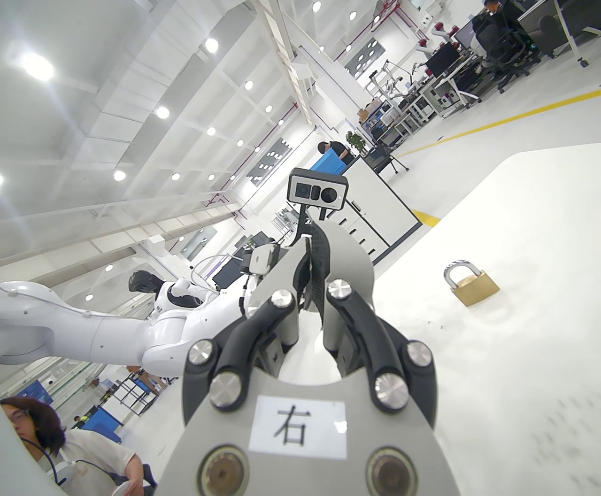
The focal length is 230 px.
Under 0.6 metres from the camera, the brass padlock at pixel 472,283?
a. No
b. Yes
b
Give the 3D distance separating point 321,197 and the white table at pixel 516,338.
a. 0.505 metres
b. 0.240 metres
b
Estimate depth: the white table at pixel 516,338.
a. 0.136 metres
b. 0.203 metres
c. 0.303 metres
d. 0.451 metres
b
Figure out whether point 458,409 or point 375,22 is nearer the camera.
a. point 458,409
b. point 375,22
a
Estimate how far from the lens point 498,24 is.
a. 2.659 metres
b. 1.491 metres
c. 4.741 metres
a
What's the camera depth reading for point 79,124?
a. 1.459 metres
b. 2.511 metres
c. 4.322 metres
b
